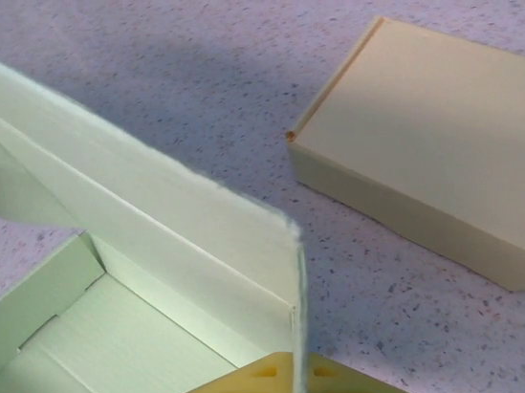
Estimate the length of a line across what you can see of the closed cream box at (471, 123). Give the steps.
Actual size ≈ 11.2 cm
Edges: (413, 241), (507, 52)
Size in the image = sqrt((507 - 413)^2 + (241 - 52)^2) = 211 px
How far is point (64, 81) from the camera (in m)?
0.343
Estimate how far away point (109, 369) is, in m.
0.211
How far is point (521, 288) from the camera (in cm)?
18.4
